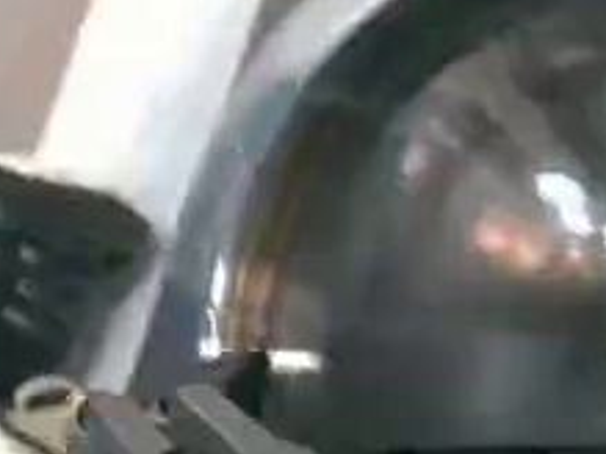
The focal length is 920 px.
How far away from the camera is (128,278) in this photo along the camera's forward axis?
1920 mm

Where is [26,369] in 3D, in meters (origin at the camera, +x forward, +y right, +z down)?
(2.017, -0.568, 0.291)

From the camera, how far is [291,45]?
585 mm

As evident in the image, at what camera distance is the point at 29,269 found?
1.887 meters

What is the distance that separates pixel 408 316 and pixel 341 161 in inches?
4.09

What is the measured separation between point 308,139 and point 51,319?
153.0 cm

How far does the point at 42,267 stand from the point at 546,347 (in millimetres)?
1546

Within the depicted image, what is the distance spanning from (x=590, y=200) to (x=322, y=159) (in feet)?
0.579

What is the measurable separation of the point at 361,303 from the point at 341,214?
5.6 cm

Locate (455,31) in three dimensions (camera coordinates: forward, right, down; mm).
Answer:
(516, 88, -112)

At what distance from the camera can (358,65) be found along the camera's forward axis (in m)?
0.547

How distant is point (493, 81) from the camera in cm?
51.2

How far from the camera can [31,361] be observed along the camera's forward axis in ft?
6.641

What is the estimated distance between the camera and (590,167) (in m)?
0.473

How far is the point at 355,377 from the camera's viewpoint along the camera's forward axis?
57.7cm

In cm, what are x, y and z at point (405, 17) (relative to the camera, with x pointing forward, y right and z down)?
(52.4, 6.0, -12.2)

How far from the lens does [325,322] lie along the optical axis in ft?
1.936
